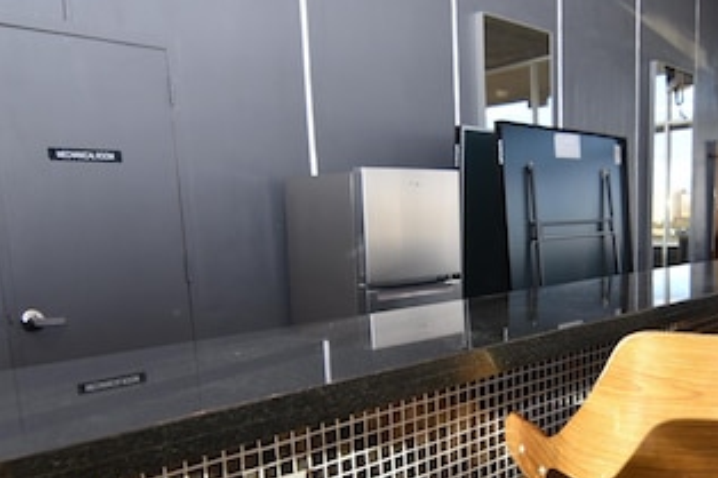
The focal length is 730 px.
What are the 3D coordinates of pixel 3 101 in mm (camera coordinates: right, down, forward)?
(-1276, -480, 3017)

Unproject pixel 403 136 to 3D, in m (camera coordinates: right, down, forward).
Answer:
(0.28, -0.59, 4.38)

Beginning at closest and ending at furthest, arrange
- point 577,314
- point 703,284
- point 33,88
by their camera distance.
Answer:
point 577,314, point 703,284, point 33,88

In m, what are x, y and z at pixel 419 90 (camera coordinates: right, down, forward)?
(0.38, -0.87, 4.48)

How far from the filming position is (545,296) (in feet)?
5.76

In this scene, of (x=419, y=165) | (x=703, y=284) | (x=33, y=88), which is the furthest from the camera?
(x=419, y=165)

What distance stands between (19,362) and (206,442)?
247 centimetres

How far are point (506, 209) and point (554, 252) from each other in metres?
0.41

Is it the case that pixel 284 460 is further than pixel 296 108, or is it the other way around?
pixel 296 108

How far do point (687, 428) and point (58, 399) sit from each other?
3.15 ft

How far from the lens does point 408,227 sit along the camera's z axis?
359cm

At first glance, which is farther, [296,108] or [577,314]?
[296,108]

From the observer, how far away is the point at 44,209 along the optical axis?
3091 mm

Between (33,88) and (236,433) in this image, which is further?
(33,88)

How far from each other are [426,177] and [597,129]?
2.51 meters

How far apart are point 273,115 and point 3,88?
1.20m

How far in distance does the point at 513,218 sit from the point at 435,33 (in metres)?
1.32

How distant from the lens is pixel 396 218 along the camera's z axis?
3549 millimetres

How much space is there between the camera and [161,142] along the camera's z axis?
3.44 metres

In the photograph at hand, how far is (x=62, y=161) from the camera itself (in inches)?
124

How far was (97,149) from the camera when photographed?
10.6 feet

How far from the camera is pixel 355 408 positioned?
91 cm

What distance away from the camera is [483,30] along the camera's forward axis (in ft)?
15.7
